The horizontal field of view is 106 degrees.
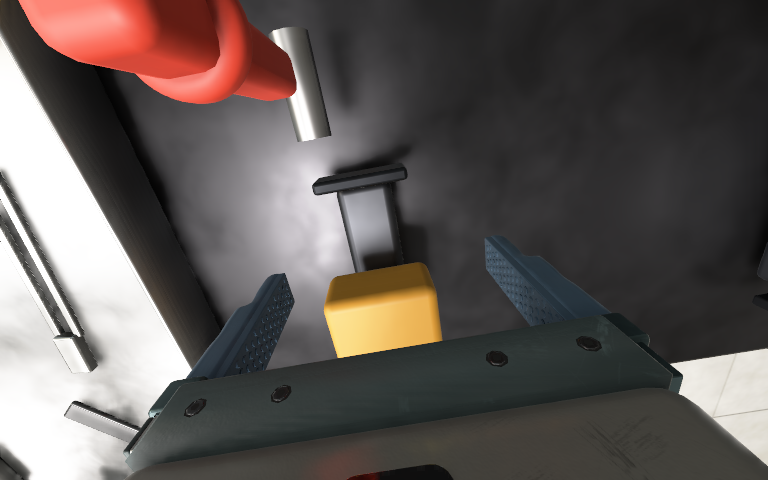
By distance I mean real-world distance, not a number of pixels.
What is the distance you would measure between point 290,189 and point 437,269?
0.559ft

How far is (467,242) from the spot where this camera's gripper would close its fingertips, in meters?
0.163

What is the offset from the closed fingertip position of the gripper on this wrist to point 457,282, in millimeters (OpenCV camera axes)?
(79, 30, 156)

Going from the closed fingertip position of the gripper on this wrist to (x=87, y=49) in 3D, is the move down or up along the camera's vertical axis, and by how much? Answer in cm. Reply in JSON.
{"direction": "up", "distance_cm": 4.5}

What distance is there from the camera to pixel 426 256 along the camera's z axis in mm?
305

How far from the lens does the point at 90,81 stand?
8.76 inches

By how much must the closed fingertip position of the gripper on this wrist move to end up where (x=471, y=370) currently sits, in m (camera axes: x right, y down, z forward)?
(0.018, 0.012, -0.099)

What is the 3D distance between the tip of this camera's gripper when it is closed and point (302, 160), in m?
0.155

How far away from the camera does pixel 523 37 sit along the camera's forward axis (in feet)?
0.770

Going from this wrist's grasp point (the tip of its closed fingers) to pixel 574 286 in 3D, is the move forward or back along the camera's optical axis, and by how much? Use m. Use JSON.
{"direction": "back", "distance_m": 0.058}

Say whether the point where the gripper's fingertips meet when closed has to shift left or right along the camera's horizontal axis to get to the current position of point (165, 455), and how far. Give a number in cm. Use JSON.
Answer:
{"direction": "left", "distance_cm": 4.6}

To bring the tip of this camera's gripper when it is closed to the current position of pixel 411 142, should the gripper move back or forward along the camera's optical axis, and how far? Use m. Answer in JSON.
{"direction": "forward", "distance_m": 0.099}

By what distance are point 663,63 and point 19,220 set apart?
0.581 m

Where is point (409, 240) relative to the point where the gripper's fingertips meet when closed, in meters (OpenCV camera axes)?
(0.025, -0.017, 0.135)

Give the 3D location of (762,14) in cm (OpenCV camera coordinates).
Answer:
(30.7, -18.3, 23.5)

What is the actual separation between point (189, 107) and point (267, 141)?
0.219 feet

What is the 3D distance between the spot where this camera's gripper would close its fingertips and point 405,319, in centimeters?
6.6

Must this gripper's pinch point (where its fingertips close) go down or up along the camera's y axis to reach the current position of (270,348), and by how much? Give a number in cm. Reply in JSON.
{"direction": "down", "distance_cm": 3.1}

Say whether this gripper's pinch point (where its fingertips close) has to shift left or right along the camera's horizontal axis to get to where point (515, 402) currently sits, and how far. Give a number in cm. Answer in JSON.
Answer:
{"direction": "right", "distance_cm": 2.4}

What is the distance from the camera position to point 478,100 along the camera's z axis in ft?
0.823
